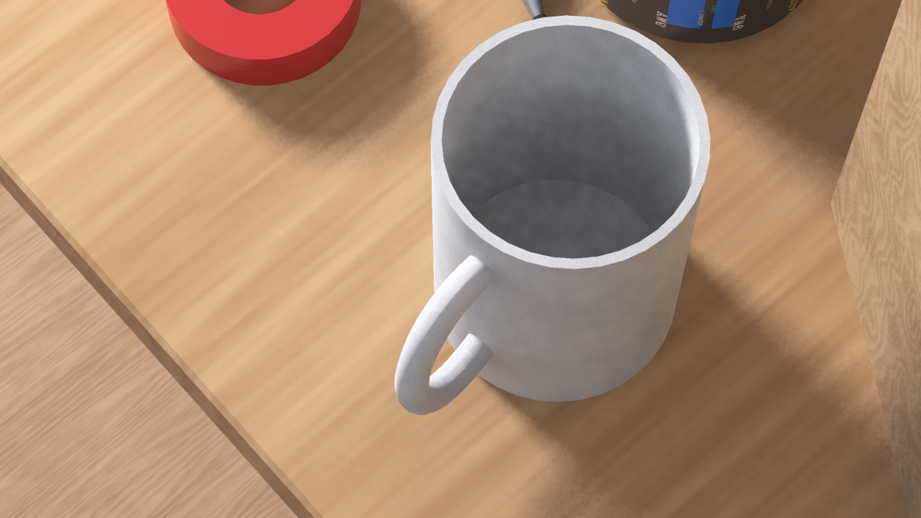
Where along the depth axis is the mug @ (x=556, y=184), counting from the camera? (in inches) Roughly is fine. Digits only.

31

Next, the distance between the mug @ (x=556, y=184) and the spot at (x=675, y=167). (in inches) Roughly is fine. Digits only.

3

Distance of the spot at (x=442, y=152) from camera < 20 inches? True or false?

False.

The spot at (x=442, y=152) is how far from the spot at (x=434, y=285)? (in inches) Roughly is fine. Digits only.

4

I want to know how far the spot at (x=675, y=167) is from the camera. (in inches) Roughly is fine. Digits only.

28

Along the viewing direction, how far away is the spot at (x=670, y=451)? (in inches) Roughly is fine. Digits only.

30

